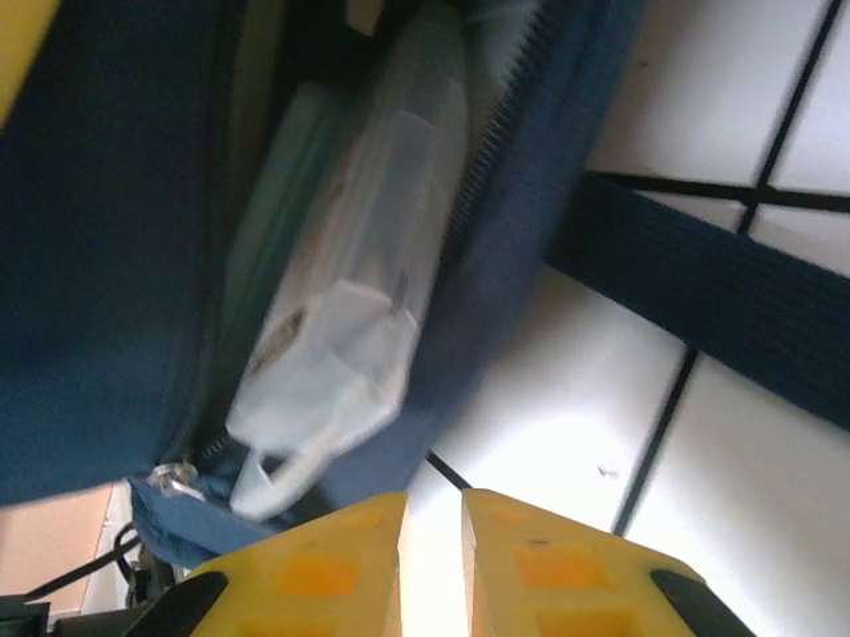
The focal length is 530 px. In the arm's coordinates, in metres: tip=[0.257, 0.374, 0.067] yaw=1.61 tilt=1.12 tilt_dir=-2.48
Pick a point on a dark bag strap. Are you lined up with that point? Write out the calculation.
Dark bag strap: at (717, 293)
Spot straight below the gripper: (610, 515)
Offset right in the image ≈ 0.036 m
Offset up in the image ≈ 0.044 m
Image right, in the arm's axes = (cos(yaw), sin(yaw)) = (cos(1.61), sin(1.61)) = (-0.039, 0.999)
Image up, in the arm's axes = (-sin(yaw), cos(yaw)) = (-0.999, -0.039)
Move = offset right × image right + offset up × image up = 0.036 × (-0.039, 0.999) + 0.044 × (-0.999, -0.039) = (-0.045, 0.034) m
New position = tip + move = (0.257, 0.374) + (-0.045, 0.034) = (0.212, 0.408) m
Length of the move = √((-0.045)² + 0.034²) = 0.056 m
Lined up (within 0.02 m)? 0.056 ≥ 0.02, so no
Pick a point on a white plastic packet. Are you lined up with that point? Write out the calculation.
White plastic packet: at (360, 293)
Spot straight below the gripper: (610, 515)
Offset right in the image ≈ -0.005 m
Offset up in the image ≈ 0.042 m
Image right, in the arm's axes = (cos(yaw), sin(yaw)) = (cos(1.61), sin(1.61)) = (-0.039, 0.999)
Image up, in the arm's axes = (-sin(yaw), cos(yaw)) = (-0.999, -0.039)
Move = offset right × image right + offset up × image up = -0.005 × (-0.039, 0.999) + 0.042 × (-0.999, -0.039) = (-0.042, -0.007) m
New position = tip + move = (0.257, 0.374) + (-0.042, -0.007) = (0.215, 0.367) m
Length of the move = √((-0.042)² + (-0.007)²) = 0.043 m
Lined up (within 0.02 m)? 0.043 ≥ 0.02, so no
